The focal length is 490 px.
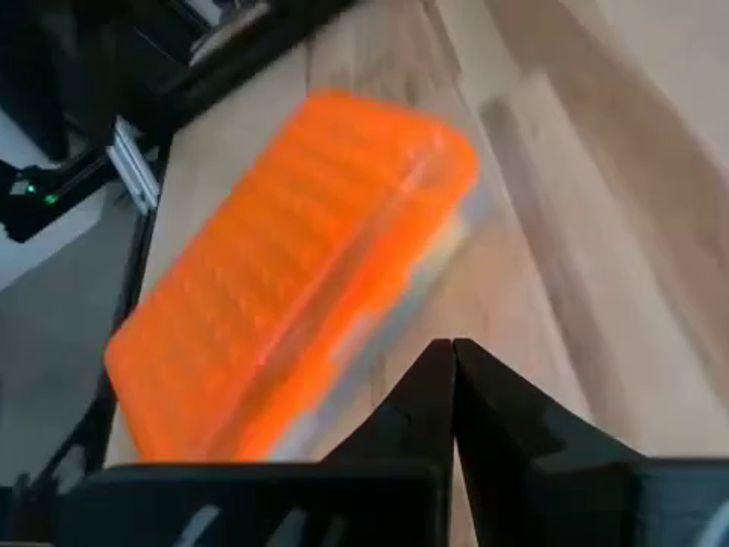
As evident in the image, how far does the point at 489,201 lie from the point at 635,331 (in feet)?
0.339

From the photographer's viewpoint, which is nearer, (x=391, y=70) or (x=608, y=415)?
(x=608, y=415)

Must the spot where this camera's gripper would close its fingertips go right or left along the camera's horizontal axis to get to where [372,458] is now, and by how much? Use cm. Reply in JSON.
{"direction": "left", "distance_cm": 2.0}

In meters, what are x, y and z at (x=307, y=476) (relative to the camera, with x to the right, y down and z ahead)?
(-0.004, 0.014, 0.035)

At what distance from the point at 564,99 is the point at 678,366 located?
0.158m

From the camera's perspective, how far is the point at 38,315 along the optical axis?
2576mm

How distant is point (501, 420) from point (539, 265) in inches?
6.75

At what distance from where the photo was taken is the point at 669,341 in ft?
0.581

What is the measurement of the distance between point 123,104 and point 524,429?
1.834ft

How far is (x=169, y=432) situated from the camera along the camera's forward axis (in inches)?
7.50

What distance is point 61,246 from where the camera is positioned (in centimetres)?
286.3

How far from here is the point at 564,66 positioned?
0.271 m

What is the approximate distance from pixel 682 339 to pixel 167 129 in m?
0.528

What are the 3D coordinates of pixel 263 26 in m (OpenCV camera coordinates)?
(-0.100, -0.249, 0.505)

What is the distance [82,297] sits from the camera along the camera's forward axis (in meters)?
2.402

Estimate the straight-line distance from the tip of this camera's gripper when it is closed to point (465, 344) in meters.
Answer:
0.009

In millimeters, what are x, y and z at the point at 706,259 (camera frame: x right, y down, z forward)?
(135, -6, 181)

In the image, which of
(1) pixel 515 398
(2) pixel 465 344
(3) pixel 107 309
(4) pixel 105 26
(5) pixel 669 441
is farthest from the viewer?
(3) pixel 107 309

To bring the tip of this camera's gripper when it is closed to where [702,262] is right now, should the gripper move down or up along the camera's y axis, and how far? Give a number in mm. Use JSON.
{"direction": "up", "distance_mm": 23}

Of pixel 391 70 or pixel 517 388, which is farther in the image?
pixel 391 70

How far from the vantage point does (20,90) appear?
217 mm

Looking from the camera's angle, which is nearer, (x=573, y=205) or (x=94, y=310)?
(x=573, y=205)

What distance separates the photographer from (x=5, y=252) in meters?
2.772

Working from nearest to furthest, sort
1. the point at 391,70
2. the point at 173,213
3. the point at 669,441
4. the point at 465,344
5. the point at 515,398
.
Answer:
the point at 515,398
the point at 465,344
the point at 669,441
the point at 391,70
the point at 173,213

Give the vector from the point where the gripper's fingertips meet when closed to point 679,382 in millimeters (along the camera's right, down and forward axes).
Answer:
(94, 21, 62)

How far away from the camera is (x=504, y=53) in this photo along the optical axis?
0.305m

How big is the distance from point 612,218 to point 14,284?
11.191 feet
